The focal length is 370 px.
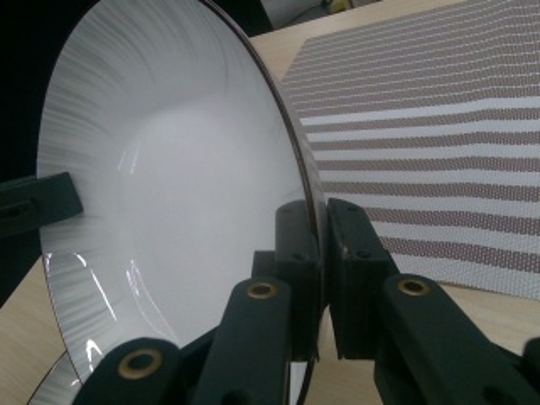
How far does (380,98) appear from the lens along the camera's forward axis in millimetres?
334

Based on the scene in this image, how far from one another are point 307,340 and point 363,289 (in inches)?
0.64

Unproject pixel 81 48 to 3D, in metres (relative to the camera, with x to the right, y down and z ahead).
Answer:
(-0.089, -0.073, 0.176)

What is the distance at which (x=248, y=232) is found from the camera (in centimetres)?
16.6

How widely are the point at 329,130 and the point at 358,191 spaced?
8.5cm

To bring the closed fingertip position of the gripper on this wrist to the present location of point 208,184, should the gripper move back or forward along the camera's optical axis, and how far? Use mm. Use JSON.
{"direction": "forward", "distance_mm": 66}

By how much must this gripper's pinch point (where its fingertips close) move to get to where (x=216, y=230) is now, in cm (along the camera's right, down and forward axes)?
(-3.8, 0.7, 6.6)

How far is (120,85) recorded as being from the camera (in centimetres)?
18.3

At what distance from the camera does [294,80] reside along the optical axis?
1.403ft

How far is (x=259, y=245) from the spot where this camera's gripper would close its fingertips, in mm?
55

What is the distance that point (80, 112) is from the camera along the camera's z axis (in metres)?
0.19

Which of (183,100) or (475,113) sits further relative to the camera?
(475,113)

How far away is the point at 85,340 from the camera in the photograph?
20.1 centimetres

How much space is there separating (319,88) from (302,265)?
0.35m

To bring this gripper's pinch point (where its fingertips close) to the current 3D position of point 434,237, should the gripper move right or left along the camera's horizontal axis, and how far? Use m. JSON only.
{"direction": "right", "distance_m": 0.091}

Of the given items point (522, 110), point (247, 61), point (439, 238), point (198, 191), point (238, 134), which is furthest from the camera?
point (522, 110)

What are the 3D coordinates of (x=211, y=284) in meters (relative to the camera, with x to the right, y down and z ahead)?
(-0.028, 0.040, 0.181)

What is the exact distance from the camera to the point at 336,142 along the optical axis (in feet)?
1.08

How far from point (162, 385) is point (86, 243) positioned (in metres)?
0.18

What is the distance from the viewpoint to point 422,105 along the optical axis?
303mm

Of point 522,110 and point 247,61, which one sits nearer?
point 247,61

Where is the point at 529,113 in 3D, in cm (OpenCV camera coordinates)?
(18.1, -6.2, 24.8)

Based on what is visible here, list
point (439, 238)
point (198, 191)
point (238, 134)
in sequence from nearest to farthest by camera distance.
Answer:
1. point (238, 134)
2. point (198, 191)
3. point (439, 238)

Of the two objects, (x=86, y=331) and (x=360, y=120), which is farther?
(x=360, y=120)

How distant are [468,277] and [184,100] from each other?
18.0 cm

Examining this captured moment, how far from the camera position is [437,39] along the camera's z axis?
0.35 m

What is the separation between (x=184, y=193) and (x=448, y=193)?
0.563 feet
